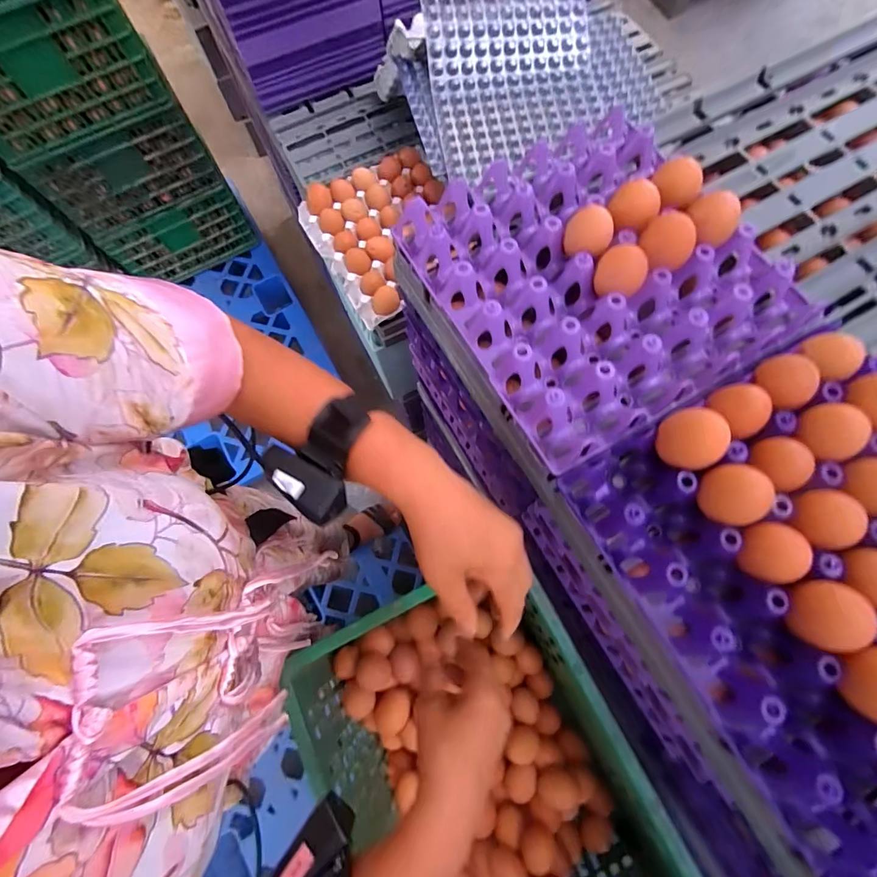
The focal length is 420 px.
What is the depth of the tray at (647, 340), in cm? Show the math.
Endpoints: (526, 155), (695, 401)
True size ≈ 28.4 cm
Apparent size = sqrt((695 - 526)^2 + (401 - 155)^2) = 298 px
Distance from the camera = focal length * true size / apparent size = 420 * 28.4 / 298 = 40.0 cm
